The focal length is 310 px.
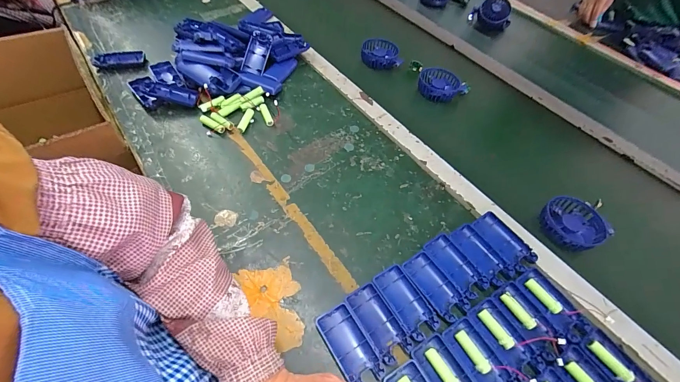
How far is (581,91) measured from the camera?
0.98 meters

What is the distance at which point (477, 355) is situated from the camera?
1.222 feet

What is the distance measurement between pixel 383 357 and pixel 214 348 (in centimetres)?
19.0

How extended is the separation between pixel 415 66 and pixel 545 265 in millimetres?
515

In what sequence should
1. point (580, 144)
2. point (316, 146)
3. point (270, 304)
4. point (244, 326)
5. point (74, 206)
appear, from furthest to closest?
point (580, 144), point (316, 146), point (270, 304), point (244, 326), point (74, 206)

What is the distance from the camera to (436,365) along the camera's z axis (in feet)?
1.19

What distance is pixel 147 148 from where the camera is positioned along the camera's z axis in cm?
52.7

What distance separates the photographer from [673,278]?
0.74 m

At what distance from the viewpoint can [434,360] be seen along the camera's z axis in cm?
36.5

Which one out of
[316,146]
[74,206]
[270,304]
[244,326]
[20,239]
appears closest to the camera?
[20,239]

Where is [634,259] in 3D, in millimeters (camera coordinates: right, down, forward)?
(751, 175, 787)

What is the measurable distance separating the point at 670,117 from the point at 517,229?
847mm

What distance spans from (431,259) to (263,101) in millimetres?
426

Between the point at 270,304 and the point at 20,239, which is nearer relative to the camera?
the point at 20,239

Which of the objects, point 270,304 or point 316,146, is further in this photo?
point 316,146

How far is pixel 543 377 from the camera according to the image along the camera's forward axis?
14.31 inches

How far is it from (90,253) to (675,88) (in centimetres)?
131.8

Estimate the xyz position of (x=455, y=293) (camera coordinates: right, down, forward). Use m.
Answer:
(0.156, 0.139, 0.415)

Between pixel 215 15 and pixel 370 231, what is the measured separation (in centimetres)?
73.1

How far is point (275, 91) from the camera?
630mm

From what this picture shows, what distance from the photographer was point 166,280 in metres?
0.29

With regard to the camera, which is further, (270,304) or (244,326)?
(270,304)

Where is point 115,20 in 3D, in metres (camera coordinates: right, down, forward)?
(-0.542, -0.413, 0.745)
